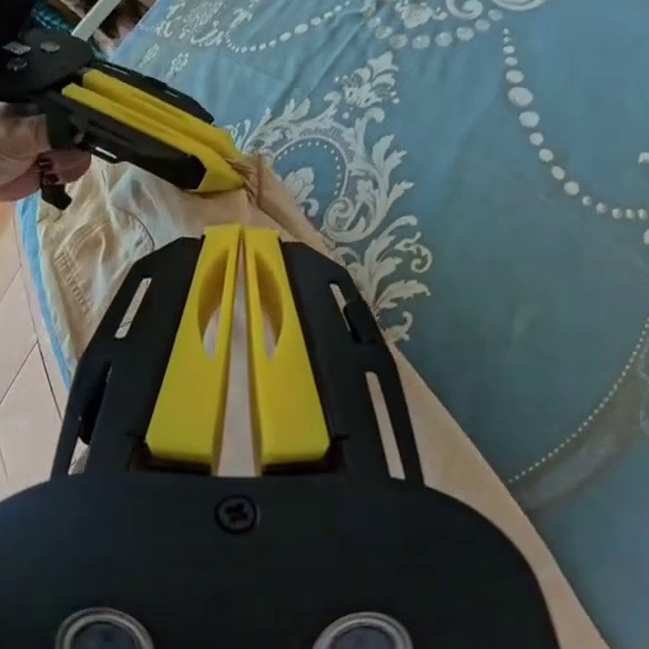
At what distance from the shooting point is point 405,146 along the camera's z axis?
0.798 ft

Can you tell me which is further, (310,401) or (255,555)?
(310,401)

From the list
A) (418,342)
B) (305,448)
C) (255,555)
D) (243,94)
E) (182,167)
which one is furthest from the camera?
(243,94)

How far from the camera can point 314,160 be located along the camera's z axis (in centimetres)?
27.0

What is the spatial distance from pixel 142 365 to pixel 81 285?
0.32 meters

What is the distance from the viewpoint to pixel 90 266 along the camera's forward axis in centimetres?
30.7

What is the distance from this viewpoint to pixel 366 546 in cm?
5.2

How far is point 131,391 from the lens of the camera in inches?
2.60

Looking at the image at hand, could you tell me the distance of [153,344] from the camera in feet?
0.24

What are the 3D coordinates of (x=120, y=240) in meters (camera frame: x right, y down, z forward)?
(-0.191, -0.073, 0.293)

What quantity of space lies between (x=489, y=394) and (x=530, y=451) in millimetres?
42

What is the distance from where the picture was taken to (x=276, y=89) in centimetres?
29.6

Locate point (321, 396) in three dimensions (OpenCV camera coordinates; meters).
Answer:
(0.000, 0.015, 0.076)

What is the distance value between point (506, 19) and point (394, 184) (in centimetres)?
18.9

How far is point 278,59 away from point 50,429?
54.05 inches

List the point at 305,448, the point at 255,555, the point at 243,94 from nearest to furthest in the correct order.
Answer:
the point at 255,555
the point at 305,448
the point at 243,94

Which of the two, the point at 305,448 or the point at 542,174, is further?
the point at 542,174

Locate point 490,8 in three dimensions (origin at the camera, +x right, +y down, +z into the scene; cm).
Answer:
(16.9, -25.7, 22.2)

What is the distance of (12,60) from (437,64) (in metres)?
0.30

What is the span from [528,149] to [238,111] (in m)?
0.27

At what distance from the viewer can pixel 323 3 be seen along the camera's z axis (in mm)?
294

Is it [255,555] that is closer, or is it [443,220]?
[255,555]

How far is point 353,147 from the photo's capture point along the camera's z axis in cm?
25.9
